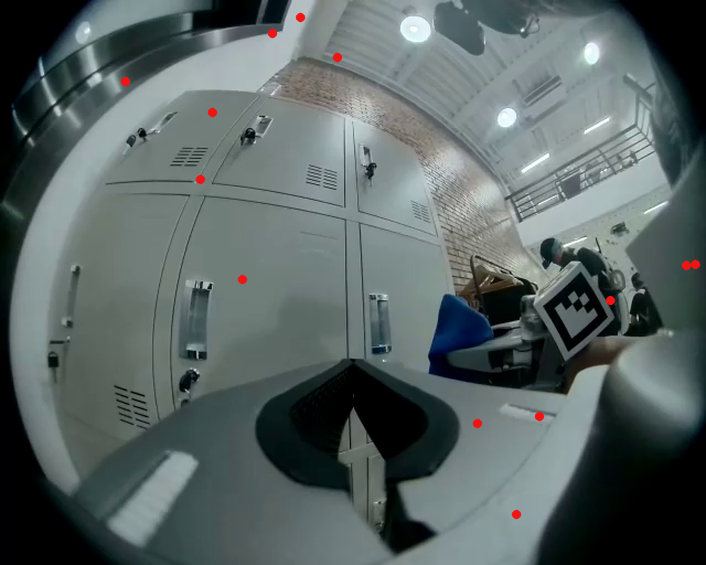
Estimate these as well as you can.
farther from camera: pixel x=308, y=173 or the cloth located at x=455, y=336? pixel x=308, y=173
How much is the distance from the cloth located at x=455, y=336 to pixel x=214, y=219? 38.5 cm
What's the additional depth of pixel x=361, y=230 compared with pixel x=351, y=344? 6.8 cm
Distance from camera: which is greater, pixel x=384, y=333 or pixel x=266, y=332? pixel x=384, y=333
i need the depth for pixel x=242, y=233 23.0 cm
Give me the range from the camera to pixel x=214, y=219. 21.4 cm
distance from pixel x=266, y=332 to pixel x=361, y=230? 25.4 cm
